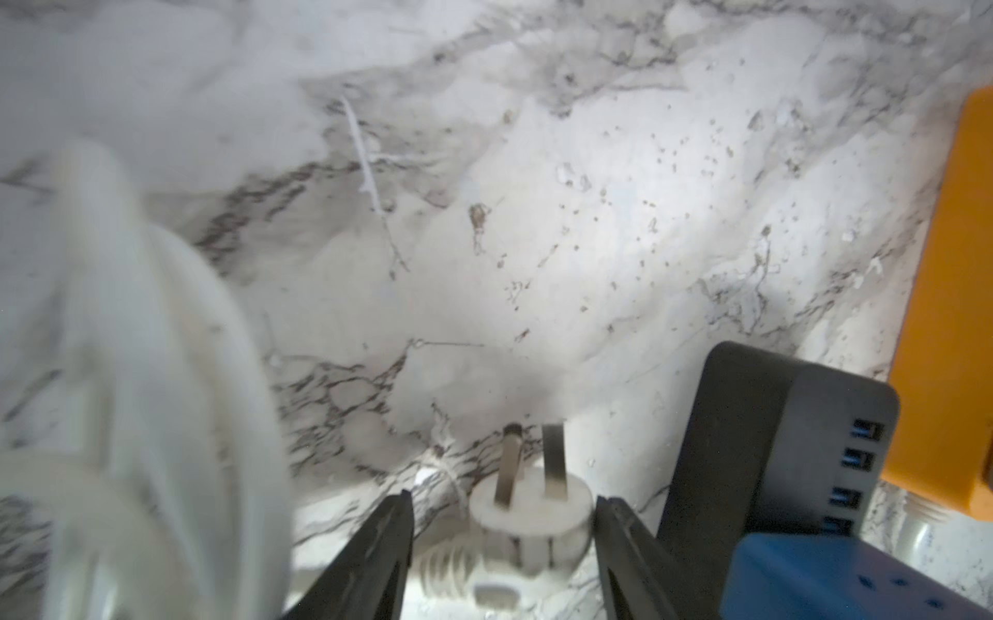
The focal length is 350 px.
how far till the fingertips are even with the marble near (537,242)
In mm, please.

49

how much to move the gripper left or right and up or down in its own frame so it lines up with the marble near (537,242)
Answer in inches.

right by 0.5, up by 2.2

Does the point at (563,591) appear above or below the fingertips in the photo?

below

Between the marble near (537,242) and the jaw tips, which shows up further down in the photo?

the jaw tips

